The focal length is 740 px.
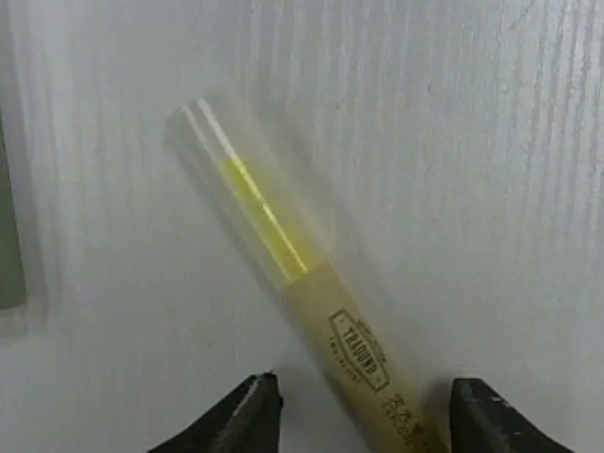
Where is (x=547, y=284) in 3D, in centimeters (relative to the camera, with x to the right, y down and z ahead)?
(4.9, 1.2, 14.3)

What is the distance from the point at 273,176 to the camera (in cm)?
14.7

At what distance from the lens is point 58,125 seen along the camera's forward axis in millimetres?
151

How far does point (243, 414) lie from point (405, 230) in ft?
0.17

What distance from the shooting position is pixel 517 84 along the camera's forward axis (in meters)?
0.14

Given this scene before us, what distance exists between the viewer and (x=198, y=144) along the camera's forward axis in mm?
148

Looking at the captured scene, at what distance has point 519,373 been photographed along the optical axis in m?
0.14

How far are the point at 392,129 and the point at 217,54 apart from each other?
0.04 m

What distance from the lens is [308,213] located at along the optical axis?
0.15m

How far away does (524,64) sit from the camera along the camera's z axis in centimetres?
14.1

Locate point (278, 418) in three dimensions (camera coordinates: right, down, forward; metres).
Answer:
(-0.005, 0.039, 0.149)

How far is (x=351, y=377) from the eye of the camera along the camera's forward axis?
14.5cm

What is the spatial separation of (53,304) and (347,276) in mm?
61

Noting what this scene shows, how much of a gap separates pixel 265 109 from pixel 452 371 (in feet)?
0.21

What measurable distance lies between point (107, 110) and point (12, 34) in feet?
0.08

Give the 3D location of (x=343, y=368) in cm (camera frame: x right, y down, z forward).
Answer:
(0.8, 2.8, 14.5)

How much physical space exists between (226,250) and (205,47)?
1.56 inches

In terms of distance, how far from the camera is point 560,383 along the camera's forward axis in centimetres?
14.4
